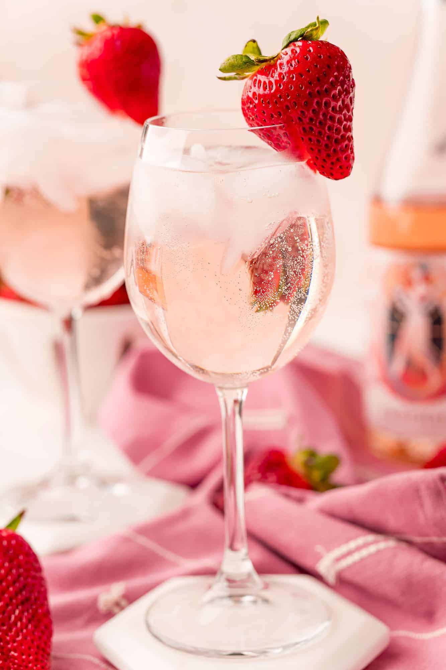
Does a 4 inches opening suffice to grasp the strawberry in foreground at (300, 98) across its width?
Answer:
Yes
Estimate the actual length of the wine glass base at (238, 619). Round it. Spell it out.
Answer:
Three inches
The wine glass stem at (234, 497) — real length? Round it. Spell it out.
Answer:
Three inches
